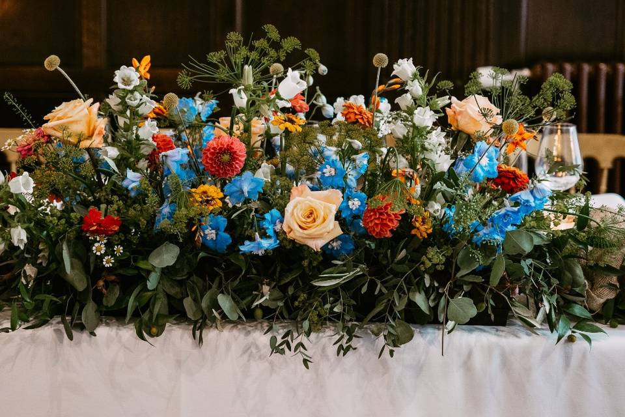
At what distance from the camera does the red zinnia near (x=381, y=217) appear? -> Around 1.200m.
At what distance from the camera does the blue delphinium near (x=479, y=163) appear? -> Around 1.253m.
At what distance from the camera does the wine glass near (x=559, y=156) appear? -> Around 1.920m.
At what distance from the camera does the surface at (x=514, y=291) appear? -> Around 1.291m.
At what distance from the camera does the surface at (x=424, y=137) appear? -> Around 1.264m.
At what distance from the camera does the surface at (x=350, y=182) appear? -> Around 1.272m.
